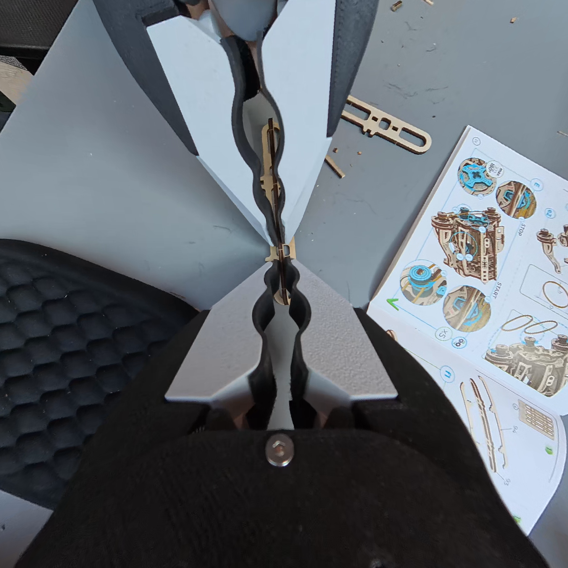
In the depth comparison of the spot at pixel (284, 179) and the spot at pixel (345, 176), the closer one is the spot at pixel (284, 179).
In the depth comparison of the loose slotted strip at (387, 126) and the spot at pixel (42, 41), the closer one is the loose slotted strip at (387, 126).
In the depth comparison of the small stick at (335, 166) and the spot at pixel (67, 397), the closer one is the spot at pixel (67, 397).
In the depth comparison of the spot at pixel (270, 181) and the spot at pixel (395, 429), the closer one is the spot at pixel (395, 429).
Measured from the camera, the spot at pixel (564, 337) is 15.0 cm away.
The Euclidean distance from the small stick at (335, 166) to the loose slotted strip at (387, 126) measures 5.4 cm.
